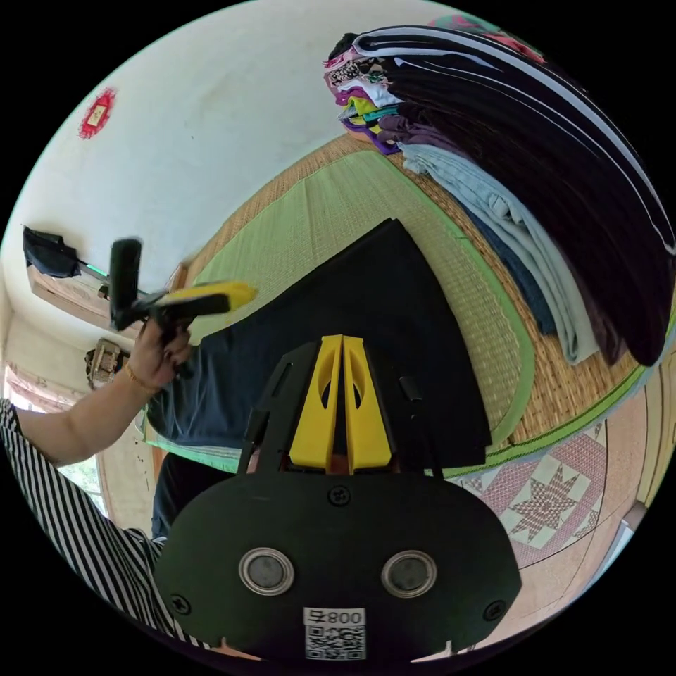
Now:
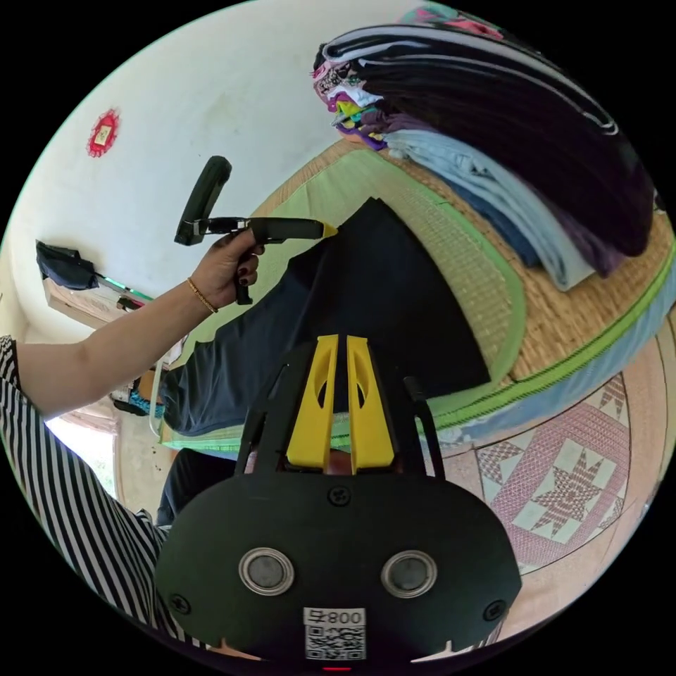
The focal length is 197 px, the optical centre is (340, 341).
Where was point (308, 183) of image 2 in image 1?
[307, 180]
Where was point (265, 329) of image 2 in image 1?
[258, 349]
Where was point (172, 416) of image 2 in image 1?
[156, 417]
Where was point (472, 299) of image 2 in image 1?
[484, 360]
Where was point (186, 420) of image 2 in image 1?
[172, 426]
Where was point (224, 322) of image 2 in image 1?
[210, 332]
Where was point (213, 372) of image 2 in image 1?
[199, 383]
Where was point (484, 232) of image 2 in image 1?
[503, 281]
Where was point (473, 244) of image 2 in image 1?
[492, 296]
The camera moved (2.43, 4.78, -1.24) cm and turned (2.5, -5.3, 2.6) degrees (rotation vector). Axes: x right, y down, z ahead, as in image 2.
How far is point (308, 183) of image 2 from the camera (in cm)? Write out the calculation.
In image 1: (307, 180)
Lens distortion: too large to triangulate
Estimated depth ≈ 44.5 cm
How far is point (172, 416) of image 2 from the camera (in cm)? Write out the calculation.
In image 1: (156, 417)
Lens distortion: too large to triangulate
Estimated depth ≈ 48.6 cm
